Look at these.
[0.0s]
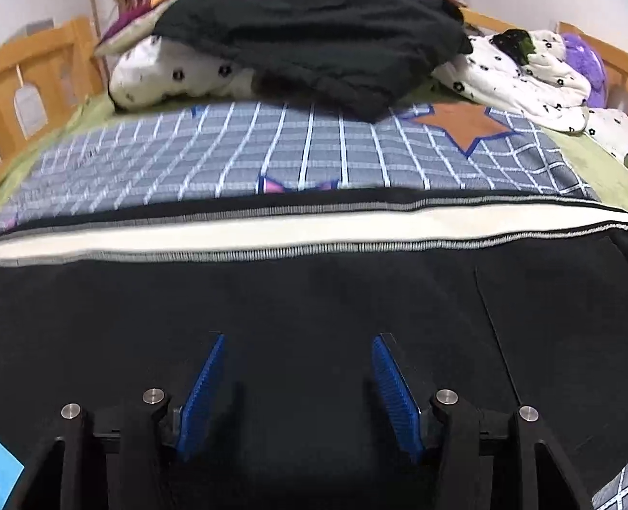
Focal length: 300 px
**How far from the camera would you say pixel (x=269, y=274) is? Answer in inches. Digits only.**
7.6

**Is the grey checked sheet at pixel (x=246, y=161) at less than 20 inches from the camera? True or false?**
true

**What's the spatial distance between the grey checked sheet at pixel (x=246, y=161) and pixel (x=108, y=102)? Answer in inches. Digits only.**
31.3

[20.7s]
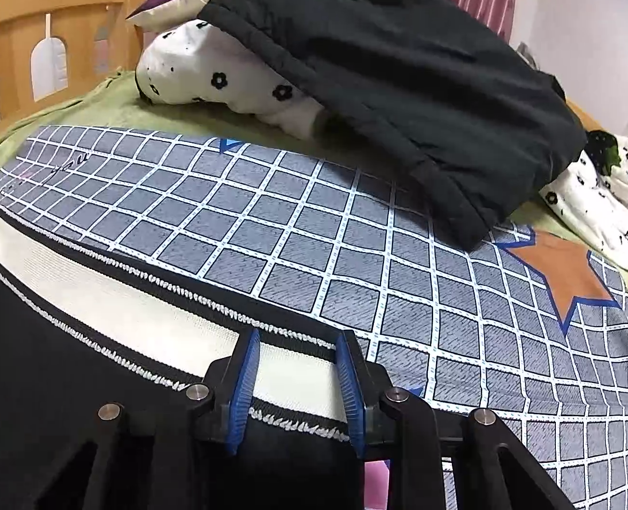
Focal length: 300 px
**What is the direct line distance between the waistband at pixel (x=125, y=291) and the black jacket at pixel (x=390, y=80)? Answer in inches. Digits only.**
11.4

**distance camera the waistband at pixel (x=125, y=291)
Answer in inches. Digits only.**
3.8

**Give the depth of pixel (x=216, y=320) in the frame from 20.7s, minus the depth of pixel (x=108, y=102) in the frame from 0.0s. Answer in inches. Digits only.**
-23.7

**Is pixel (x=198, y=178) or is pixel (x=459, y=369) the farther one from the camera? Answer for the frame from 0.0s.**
pixel (x=198, y=178)

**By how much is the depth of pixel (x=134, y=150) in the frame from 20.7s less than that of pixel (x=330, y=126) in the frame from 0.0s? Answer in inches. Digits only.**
3.4

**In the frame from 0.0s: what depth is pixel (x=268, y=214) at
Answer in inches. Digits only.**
9.2

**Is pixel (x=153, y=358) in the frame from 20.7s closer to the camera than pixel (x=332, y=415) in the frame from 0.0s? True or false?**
true

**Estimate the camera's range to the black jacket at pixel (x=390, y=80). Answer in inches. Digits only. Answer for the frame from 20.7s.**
10.1

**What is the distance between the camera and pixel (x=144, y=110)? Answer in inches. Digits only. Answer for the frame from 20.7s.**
18.0

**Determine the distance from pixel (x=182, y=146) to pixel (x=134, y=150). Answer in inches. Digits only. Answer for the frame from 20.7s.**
2.5

